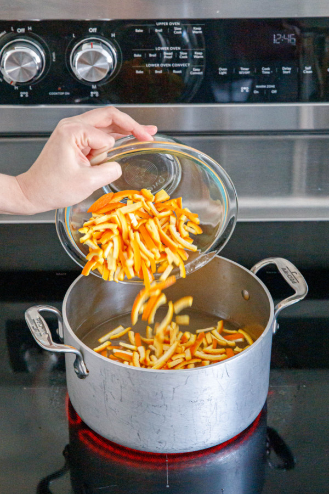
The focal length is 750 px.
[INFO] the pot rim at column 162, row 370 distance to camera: 67.4 cm.
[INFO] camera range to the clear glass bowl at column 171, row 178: 89.8 cm.
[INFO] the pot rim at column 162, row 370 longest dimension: 19.9 cm.
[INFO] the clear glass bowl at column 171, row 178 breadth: 20.4 cm.
